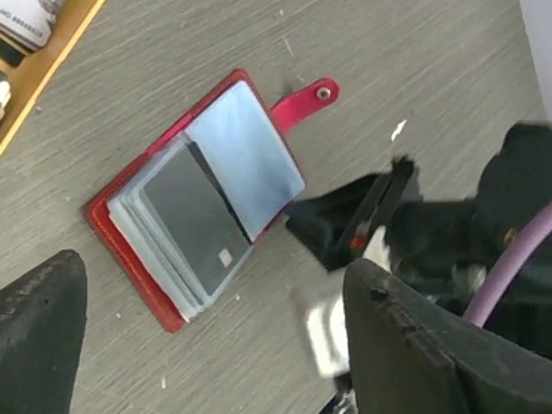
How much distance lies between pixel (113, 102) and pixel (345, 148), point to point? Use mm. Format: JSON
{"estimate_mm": 217}
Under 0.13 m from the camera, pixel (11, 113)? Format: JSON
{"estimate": false}
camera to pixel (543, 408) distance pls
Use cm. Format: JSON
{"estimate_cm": 5.8}
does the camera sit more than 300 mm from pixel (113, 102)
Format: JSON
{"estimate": true}
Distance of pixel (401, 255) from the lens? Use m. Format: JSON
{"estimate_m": 0.360}
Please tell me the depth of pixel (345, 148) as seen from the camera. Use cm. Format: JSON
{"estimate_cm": 52.9}
